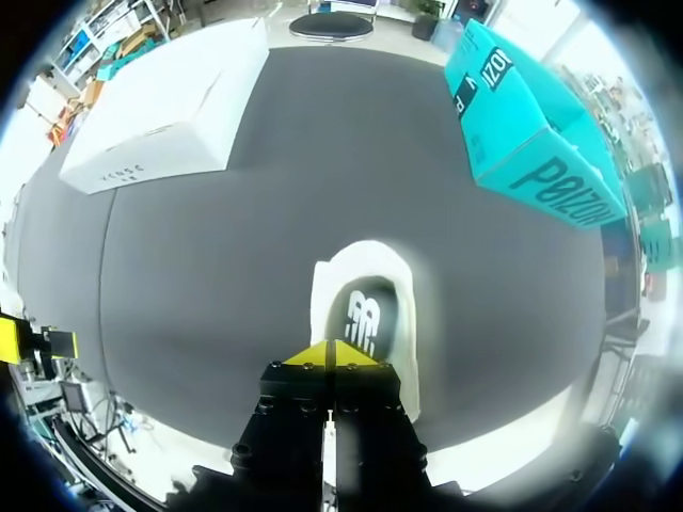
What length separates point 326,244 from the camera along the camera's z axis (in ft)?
0.812

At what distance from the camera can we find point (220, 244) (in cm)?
24.3

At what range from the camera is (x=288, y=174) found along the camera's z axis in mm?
257

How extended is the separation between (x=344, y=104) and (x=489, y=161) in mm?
219

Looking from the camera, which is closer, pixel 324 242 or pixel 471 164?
pixel 324 242

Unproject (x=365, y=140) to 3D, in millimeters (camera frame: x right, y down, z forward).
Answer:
(41, -156, 267)

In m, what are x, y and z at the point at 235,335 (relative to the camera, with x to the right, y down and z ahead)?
(-0.114, 0.088, 0.231)

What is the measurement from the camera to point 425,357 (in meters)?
0.236

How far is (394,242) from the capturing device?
25.2 centimetres

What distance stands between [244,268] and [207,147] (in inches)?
5.82

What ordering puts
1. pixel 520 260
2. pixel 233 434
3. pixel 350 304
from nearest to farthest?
pixel 350 304 < pixel 233 434 < pixel 520 260

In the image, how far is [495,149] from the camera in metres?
0.207

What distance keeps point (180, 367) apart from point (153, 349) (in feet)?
0.180

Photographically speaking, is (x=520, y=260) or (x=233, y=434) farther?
(x=520, y=260)

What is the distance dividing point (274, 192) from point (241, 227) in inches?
2.24

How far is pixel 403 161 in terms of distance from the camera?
26.6 cm

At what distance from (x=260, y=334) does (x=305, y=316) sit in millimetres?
56

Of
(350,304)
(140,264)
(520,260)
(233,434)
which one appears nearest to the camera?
(350,304)

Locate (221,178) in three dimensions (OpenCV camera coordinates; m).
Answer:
(-0.146, -0.103, 0.253)

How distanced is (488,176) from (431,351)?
24.2 cm

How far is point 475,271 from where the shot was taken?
0.251 m

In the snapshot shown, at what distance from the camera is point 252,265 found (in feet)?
0.792
